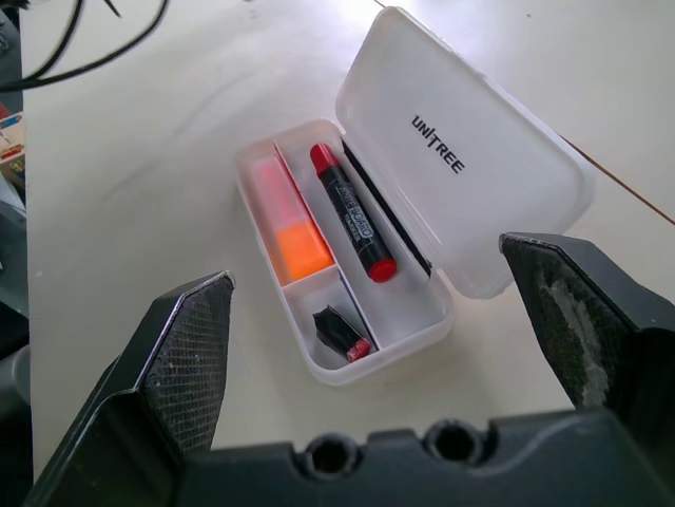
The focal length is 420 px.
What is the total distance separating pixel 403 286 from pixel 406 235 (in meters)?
0.03

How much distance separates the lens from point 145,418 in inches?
2.42

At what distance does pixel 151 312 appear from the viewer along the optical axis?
3.02 inches

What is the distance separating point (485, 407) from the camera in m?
0.20

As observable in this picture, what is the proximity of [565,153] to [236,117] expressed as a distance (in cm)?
25.7

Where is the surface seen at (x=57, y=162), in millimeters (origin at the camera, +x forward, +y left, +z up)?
(342, 226, 75)

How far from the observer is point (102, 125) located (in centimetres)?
36.2

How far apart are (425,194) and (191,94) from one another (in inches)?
9.77

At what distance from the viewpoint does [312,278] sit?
24.3 cm

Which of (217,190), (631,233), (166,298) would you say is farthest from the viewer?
(217,190)

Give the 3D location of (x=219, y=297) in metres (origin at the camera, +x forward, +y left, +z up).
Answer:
(0.097, 0.026, -0.010)

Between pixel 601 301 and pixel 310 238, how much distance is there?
193 millimetres

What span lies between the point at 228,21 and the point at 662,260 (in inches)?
17.36

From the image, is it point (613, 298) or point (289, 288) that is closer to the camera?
point (613, 298)

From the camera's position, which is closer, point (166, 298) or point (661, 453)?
point (661, 453)

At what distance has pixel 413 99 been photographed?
10.12 inches

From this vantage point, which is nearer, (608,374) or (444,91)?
(608,374)

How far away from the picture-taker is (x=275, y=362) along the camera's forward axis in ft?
0.73

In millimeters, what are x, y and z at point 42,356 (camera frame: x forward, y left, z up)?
(241, 168, -61)

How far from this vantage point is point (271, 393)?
21.3 centimetres

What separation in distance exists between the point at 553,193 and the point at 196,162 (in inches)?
9.79

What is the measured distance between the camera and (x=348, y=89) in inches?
11.90

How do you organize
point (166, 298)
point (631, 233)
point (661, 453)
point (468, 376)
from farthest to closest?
point (631, 233) > point (468, 376) > point (166, 298) > point (661, 453)
